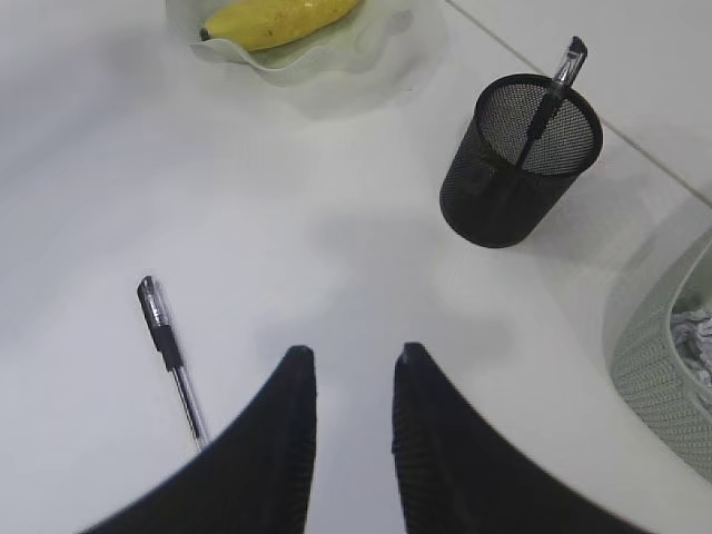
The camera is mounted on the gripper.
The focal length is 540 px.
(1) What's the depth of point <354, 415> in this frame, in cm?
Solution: Roughly 35.5 cm.
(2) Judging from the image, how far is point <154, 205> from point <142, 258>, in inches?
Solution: About 1.8 in apart.
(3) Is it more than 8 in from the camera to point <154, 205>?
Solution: Yes.
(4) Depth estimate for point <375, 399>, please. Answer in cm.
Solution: The camera is 36.1 cm from point <375, 399>.
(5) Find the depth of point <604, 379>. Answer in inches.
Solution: That's 15.1 in.
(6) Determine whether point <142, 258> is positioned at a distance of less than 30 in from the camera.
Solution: Yes.
